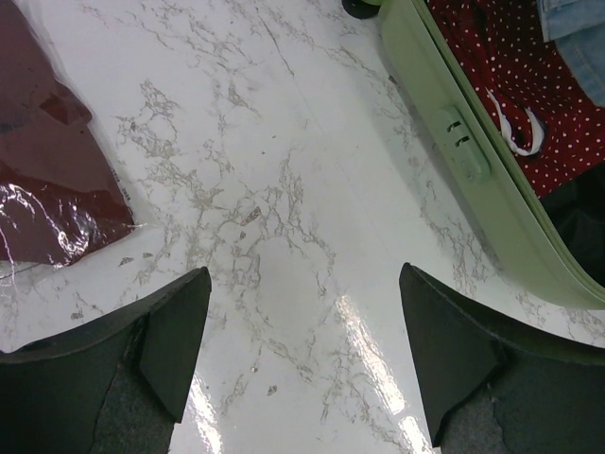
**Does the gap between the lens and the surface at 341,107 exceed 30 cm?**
yes

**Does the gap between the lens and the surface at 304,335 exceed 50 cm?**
no

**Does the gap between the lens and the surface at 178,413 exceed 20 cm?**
no

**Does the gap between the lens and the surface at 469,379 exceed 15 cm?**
no

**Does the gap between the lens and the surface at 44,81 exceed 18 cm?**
yes

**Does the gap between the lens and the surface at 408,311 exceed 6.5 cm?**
yes

